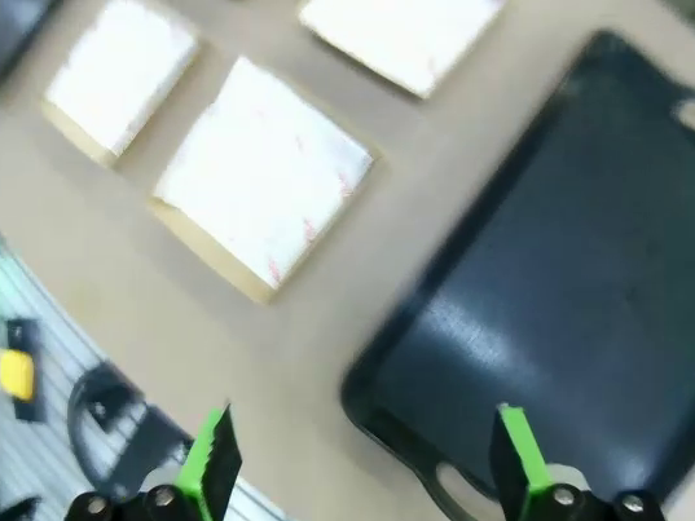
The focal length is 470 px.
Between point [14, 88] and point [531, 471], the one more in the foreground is point [531, 471].
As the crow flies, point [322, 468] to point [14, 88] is 51.9cm.
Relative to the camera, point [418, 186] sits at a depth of 35.9cm.
